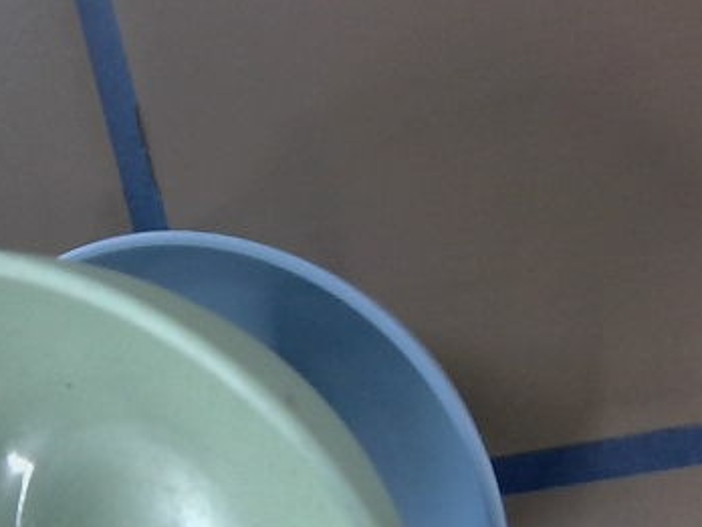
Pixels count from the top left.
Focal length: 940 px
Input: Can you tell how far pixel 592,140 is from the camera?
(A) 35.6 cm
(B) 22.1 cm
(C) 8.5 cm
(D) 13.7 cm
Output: (B) 22.1 cm
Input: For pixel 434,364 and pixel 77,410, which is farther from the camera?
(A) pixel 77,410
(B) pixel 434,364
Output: (B) pixel 434,364
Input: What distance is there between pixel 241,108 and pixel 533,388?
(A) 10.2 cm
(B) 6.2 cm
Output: (A) 10.2 cm
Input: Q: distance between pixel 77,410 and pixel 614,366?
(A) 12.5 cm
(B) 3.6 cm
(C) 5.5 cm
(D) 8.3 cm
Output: (A) 12.5 cm
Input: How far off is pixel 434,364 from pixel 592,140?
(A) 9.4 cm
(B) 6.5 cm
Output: (B) 6.5 cm
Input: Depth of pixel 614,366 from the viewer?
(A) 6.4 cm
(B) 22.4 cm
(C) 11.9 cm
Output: (B) 22.4 cm
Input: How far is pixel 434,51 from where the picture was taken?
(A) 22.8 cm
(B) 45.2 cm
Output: (A) 22.8 cm
